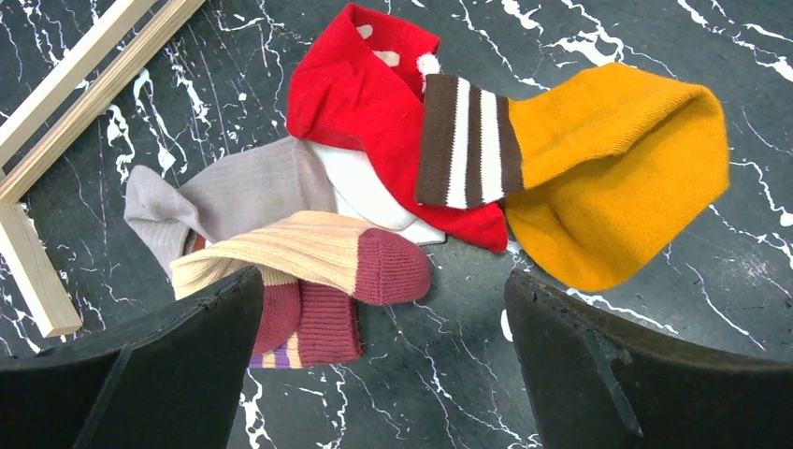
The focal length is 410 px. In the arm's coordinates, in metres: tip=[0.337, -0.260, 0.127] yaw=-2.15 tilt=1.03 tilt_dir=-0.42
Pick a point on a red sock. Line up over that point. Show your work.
Red sock: pixel (356, 108)
Spot straight below the gripper: (416, 277)
Error right in the picture: about -0.030 m
Error up in the picture: about 0.092 m
Picture right, in the arm's axes = (cos(yaw), sin(yaw)) = (cos(-2.15), sin(-2.15)) = (-0.547, -0.837)
Picture up, in the arm's axes = (-sin(yaw), cos(yaw)) = (0.837, -0.547)
Move = error right * picture right + error up * picture up = -0.030 * (-0.547, -0.837) + 0.092 * (0.837, -0.547) = (0.093, -0.025) m
Goal = tip + move = (0.337, -0.260) + (0.093, -0.025) = (0.430, -0.285) m
Distance to move = sqrt(0.093^2 + (-0.025)^2) = 0.096 m
Already lined up (within 0.02 m)? 0.096 >= 0.02, so no
